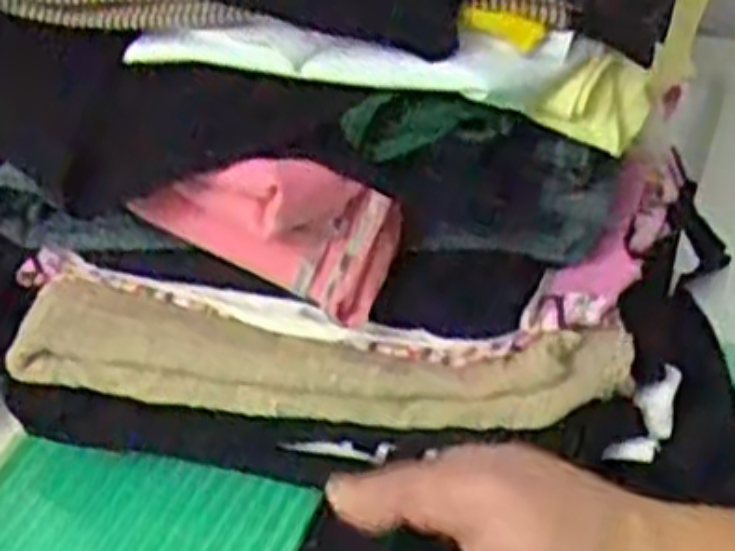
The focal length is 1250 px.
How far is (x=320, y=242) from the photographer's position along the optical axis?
1.882ft

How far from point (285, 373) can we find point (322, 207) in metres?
0.097

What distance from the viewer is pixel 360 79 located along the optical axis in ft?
1.717

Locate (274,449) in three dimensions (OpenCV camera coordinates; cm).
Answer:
(-4.9, 9.1, 64.9)

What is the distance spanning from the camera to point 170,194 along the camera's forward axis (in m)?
0.582

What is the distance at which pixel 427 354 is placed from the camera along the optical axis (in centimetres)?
61.1

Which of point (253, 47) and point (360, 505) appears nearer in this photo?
point (360, 505)

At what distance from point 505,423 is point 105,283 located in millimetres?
218

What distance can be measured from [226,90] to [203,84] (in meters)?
0.011

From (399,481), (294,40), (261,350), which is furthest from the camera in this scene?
(261,350)

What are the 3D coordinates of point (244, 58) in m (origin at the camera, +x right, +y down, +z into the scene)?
(-0.053, -0.094, 0.542)

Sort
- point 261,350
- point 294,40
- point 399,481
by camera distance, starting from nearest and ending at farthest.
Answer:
point 399,481
point 294,40
point 261,350

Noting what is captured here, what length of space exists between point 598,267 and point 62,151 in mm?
258

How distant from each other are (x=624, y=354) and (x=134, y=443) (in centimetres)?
25.8

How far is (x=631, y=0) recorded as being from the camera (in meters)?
0.520

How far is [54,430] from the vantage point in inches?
26.08

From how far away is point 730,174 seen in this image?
3.577 ft

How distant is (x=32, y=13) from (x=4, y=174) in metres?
0.084

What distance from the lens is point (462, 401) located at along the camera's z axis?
59.9 centimetres

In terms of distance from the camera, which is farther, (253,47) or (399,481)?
(253,47)

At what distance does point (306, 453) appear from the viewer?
649 mm

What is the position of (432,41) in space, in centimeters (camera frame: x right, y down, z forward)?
(2.6, -9.5, 51.1)
